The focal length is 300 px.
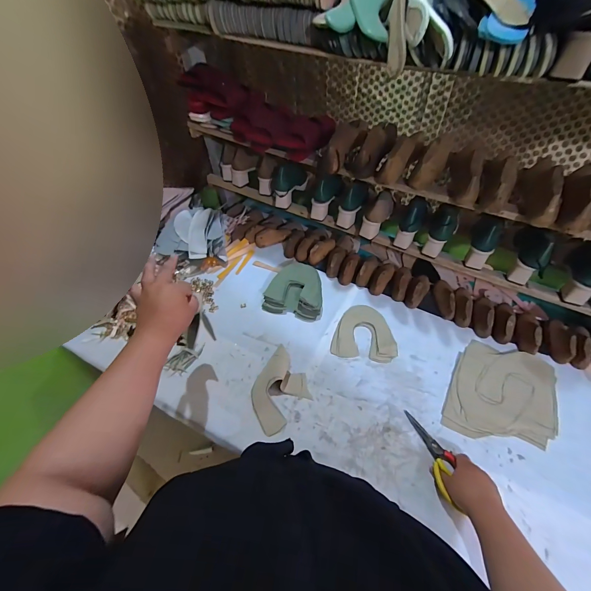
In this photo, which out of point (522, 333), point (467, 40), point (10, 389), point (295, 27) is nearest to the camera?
point (467, 40)

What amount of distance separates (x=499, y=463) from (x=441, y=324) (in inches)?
13.88

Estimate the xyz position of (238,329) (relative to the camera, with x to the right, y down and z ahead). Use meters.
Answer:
(-0.166, 0.100, 0.862)

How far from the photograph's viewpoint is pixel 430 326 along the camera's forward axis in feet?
2.78

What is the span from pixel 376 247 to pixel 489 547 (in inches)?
38.95

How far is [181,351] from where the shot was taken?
2.632ft

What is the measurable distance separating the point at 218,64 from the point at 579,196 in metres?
1.20

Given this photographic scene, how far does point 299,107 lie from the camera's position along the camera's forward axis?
3.755 feet

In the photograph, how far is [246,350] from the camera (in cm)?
81.6

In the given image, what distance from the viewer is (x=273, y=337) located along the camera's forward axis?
0.84 m

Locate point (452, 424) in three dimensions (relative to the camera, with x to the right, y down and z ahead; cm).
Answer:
(35.8, 29.3, 67.2)

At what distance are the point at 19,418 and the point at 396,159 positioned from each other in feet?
5.33

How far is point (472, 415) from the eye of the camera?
680 millimetres

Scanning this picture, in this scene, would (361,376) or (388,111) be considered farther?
(388,111)

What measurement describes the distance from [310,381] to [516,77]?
28.62 inches

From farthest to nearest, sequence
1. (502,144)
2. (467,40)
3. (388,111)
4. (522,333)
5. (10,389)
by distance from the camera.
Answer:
(10,389) → (388,111) → (502,144) → (522,333) → (467,40)

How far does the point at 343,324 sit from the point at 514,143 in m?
0.72

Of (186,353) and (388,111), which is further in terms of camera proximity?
(388,111)

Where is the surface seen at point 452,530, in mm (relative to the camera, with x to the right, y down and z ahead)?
(296, 442, 555)

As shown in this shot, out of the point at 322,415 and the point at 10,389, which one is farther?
the point at 10,389

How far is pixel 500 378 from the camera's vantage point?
73.2 cm

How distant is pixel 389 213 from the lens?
2.953ft

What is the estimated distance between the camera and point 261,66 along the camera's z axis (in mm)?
1097
